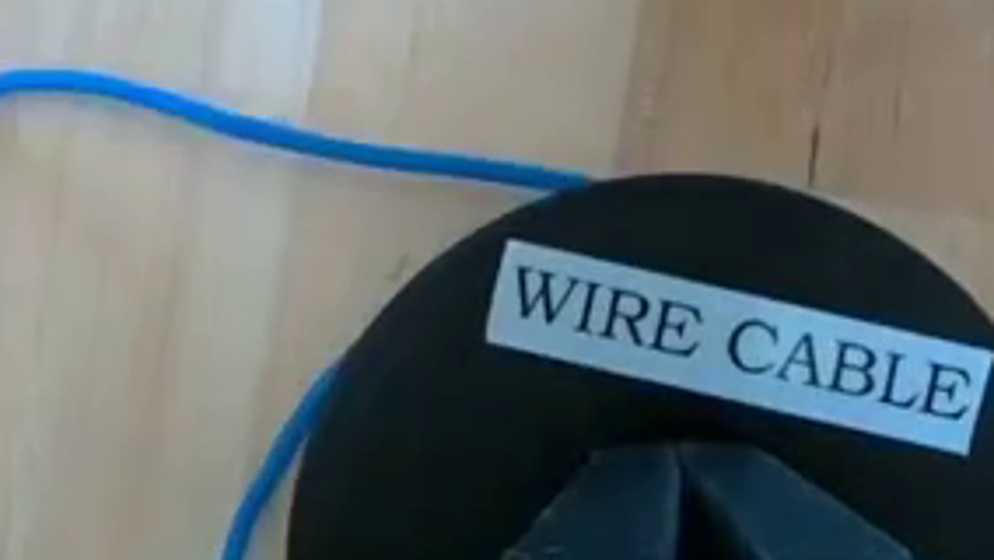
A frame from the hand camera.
What is the distance between the small white label at pixel (698,337) and the black round spool at pixel (463,425), measured point to point in millimetres? Digits only.
Answer: 22
What distance separates the black round spool from the camera in millimetres? Digits only.
Answer: 102
How long is it, the small white label at pixel (698,337) in millimetres? Digits only.
Answer: 45
